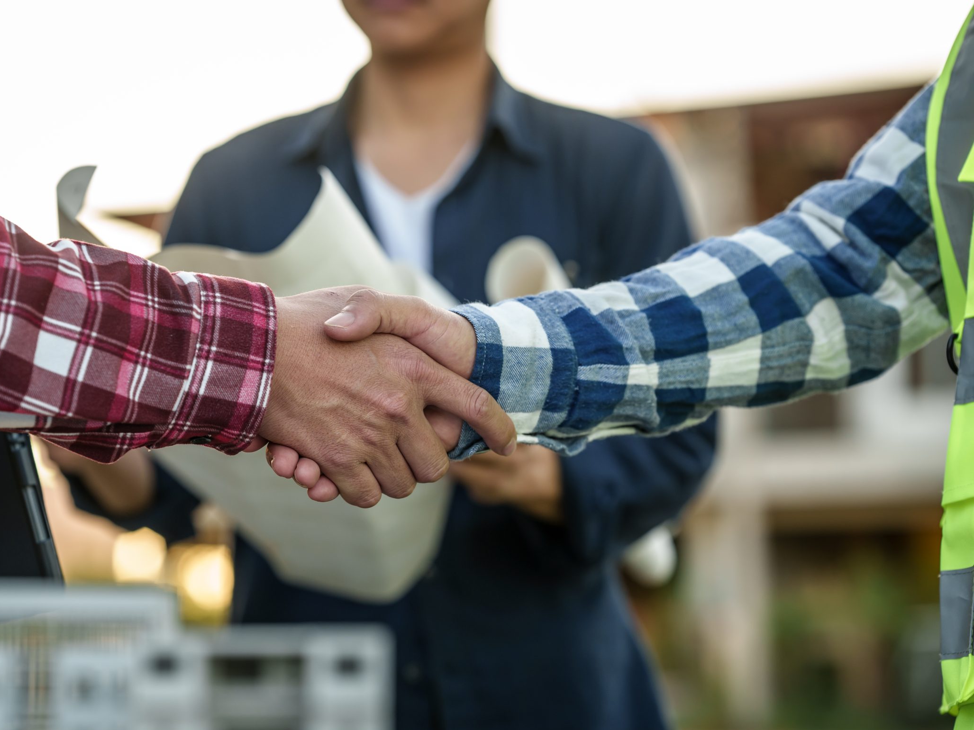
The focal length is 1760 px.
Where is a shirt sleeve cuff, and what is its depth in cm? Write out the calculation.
Position in the image: (228, 365)
Edge pixels: (212, 447), (242, 280)
Size in the image = sqrt((242 - 212)^2 + (447 - 280)^2) = 170 px
Physical size ≈ 10.5 cm
Distance from the camera = focal length * physical size / size in the image = 1760 * 10.5 / 170 = 108.7 cm
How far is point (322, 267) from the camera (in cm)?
126.9
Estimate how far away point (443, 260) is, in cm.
148.8
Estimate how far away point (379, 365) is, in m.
1.183
